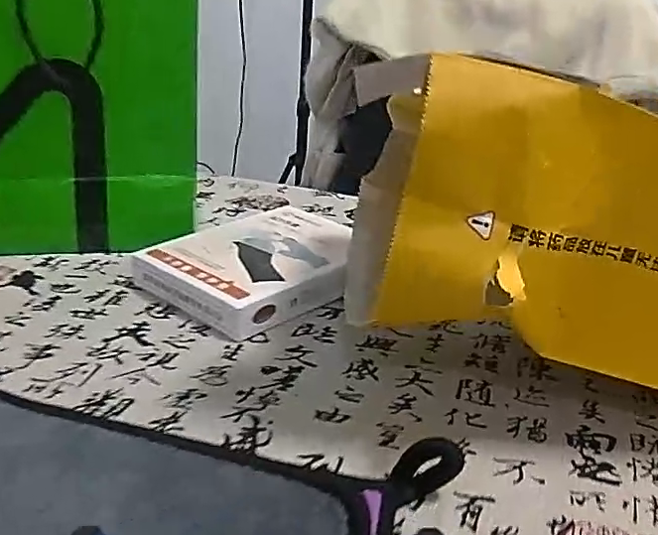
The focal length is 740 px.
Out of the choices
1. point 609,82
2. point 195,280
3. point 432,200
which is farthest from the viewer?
point 609,82

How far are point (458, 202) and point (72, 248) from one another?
30.2 centimetres

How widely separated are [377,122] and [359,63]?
0.123 metres

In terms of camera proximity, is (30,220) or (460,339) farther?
(30,220)

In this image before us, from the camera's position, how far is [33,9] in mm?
408

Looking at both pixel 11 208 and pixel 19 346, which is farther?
pixel 11 208

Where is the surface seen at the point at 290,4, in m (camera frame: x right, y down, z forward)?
(-0.081, -0.619, 1.653)

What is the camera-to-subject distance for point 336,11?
1.216 m

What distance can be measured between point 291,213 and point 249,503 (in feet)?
0.891

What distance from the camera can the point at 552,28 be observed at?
1.139 m

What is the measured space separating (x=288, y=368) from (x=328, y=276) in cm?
7.5

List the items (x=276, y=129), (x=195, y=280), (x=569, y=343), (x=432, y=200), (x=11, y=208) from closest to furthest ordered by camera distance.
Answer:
(x=432, y=200), (x=569, y=343), (x=195, y=280), (x=11, y=208), (x=276, y=129)

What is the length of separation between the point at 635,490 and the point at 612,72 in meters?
0.988

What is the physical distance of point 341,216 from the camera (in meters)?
0.544

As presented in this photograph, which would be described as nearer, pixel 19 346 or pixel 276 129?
pixel 19 346

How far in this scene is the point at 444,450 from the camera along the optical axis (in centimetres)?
26.6

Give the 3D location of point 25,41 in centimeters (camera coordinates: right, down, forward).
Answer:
(-18.3, -14.5, 41.5)

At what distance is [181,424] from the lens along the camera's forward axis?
0.990ft

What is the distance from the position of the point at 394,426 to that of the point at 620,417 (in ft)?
0.379

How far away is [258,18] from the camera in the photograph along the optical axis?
1674 mm

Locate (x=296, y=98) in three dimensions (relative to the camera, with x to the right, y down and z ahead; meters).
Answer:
(-0.073, -0.404, 1.732)

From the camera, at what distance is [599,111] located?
244 mm

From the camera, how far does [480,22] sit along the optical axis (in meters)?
1.160
